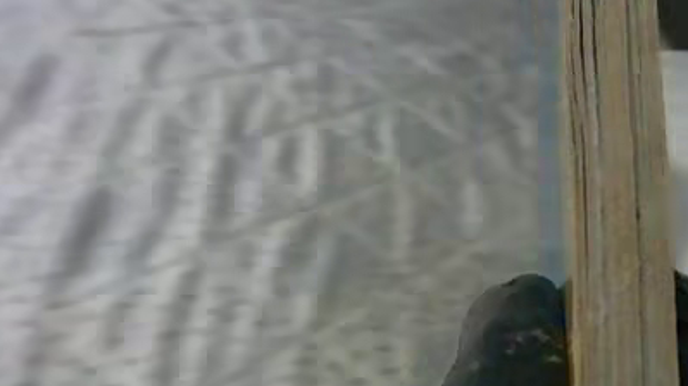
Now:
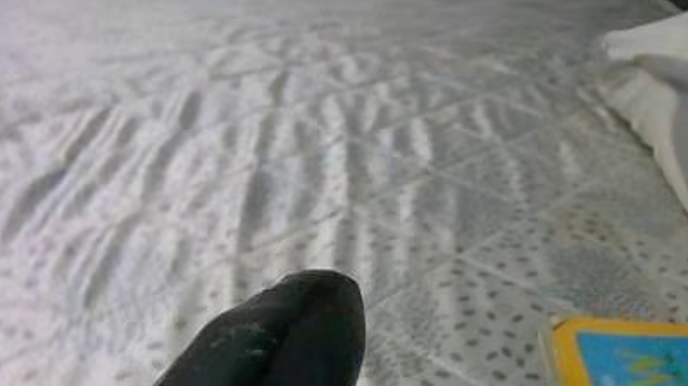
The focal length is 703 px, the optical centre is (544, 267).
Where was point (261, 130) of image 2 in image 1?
[115, 121]
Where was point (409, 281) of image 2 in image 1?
[243, 371]
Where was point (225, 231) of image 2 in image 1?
[33, 274]
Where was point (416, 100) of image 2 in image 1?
[318, 99]
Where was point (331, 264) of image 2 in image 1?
[156, 336]
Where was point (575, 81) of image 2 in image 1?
[503, 94]
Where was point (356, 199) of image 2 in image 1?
[211, 240]
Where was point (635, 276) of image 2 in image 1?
hidden
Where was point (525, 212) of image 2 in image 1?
[403, 278]
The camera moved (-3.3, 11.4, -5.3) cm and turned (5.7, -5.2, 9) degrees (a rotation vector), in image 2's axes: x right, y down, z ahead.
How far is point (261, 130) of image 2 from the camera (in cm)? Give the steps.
Match in image 1: (115, 121)
Lens distortion: small
Corrected for the turn = (115, 121) rotated by (-5.7, 5.2, -9) degrees = (191, 257)
Disparity in y = 257 − 130 = 127 px
Pixels from centre = 257 − 267 = -10 px
Depth = (focal length × move down − pixels from centre × move ahead) ÷ disparity = (703 × 11.4 − (-10) × (-5.3)) ÷ 127 = (8014.2 − 53) ÷ 127 = 7961.2 ÷ 127 = 62.7 cm
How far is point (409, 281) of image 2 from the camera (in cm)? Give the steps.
Match in image 1: (243, 371)
Lens distortion: small
Corrected for the turn = (243, 371) rotated by (-5.7, 5.2, -9) degrees = (335, 480)
Disparity in y = 480 − 281 = 199 px
Pixels from centre = 480 − 267 = 213 px
Depth = (focal length × move down − pixels from centre × move ahead) ÷ disparity = (703 × 11.4 − 213 × (-5.3)) ÷ 199 = (8014.2 − (-1128.9)) ÷ 199 = 9143.1 ÷ 199 = 45.9 cm
